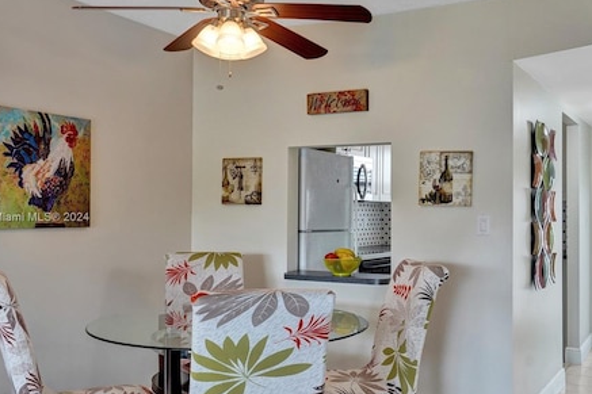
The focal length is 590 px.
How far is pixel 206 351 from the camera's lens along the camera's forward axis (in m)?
1.77

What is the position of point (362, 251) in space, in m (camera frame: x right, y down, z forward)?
(0.62, 0.51, 5.46)

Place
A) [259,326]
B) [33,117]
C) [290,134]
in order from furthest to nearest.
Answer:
1. [290,134]
2. [33,117]
3. [259,326]

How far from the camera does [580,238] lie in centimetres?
485

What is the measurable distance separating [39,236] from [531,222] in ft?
9.17

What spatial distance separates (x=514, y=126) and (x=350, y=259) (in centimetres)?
122

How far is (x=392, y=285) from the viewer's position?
3.03 meters

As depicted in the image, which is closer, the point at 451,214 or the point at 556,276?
the point at 451,214

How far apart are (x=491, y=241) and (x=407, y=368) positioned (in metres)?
0.92

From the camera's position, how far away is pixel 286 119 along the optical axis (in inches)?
153

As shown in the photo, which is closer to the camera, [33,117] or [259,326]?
[259,326]

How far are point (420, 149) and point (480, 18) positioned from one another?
80 centimetres

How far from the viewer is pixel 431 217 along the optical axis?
11.0 feet

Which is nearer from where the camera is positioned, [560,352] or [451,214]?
[451,214]

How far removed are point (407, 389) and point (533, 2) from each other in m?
2.09

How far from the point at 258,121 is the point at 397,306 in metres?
1.70

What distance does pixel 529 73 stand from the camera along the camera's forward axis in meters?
3.34

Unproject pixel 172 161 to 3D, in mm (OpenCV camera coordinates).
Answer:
(-836, -238, 4132)

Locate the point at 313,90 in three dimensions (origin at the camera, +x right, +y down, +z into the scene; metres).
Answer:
(0.12, -0.68, 3.79)

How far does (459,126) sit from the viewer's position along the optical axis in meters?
3.29

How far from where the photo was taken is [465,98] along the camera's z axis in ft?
10.7

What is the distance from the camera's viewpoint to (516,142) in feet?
10.4

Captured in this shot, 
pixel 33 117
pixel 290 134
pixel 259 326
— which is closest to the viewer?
pixel 259 326
